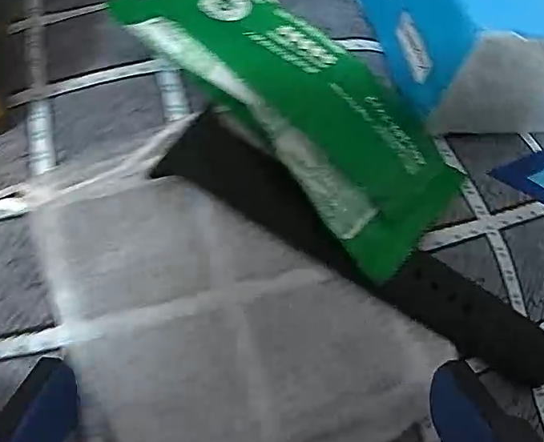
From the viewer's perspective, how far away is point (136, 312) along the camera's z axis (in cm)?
12.1

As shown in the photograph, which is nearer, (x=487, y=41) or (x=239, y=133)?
(x=487, y=41)

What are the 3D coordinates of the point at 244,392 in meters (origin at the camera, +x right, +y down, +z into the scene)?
(-0.007, 0.043, 0.118)

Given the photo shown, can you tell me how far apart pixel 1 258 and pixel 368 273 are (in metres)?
0.100

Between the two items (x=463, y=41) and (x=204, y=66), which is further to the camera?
(x=204, y=66)

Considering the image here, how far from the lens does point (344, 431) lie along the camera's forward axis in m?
0.118

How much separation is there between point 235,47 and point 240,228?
6.0 cm

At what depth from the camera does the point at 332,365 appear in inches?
4.89

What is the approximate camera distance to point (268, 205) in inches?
5.39

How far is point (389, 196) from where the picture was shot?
0.139 metres

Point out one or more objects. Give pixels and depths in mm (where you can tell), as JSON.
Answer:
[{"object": "translucent white mesh pouch", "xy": [229, 317]}, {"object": "black strap", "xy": [421, 302], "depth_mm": 134}, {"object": "green packet", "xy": [300, 99], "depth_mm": 145}]

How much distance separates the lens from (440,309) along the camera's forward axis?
0.134 meters

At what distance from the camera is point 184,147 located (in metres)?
0.139

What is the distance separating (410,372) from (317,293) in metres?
0.034

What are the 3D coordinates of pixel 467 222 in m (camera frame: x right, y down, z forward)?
(0.062, 0.000, 0.148)

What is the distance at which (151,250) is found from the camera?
5.03 inches

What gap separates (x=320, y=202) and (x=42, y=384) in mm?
84

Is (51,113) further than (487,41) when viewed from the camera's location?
Yes
